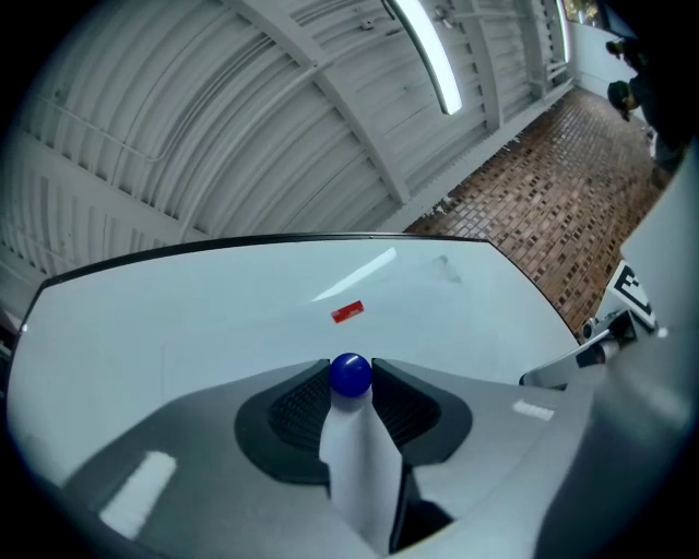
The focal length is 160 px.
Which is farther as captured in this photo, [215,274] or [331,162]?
[331,162]

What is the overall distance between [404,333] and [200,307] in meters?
0.171

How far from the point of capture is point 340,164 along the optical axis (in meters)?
1.203

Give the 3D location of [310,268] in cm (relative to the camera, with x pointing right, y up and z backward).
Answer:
(-4.1, 1.1, -16.8)

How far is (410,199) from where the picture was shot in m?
1.507

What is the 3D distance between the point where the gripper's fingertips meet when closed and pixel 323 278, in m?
0.081

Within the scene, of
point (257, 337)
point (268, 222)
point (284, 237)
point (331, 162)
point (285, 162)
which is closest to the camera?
point (257, 337)

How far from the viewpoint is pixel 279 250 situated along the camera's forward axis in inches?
6.97

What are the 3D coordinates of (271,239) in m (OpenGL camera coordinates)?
(-0.096, 0.048, -0.188)

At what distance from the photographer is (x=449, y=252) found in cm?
28.9

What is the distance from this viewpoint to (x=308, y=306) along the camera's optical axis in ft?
0.437

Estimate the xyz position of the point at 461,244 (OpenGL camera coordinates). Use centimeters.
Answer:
(27.3, 8.6, -35.5)

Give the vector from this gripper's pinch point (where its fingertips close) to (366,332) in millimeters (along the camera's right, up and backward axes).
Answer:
(5, 11, -17)

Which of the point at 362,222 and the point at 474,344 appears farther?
the point at 362,222

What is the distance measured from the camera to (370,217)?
1722mm

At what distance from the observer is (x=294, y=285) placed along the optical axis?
14.7cm

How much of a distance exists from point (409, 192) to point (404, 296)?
164.0 cm

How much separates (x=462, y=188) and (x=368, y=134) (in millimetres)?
943

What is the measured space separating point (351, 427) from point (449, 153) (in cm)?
228.8

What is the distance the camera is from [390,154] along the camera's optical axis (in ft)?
3.705

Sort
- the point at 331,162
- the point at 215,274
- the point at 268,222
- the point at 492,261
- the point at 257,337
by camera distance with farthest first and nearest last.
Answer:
the point at 268,222, the point at 331,162, the point at 492,261, the point at 215,274, the point at 257,337

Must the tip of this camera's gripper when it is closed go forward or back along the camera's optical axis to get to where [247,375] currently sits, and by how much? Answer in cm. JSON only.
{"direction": "back", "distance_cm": 2.6}

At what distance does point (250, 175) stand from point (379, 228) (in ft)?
3.958

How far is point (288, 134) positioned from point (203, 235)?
40.55 inches

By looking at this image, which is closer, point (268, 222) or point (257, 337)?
point (257, 337)

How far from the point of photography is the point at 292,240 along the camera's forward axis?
19.6 centimetres

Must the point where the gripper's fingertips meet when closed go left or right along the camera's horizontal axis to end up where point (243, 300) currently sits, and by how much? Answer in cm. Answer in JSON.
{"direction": "left", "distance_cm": 9.5}
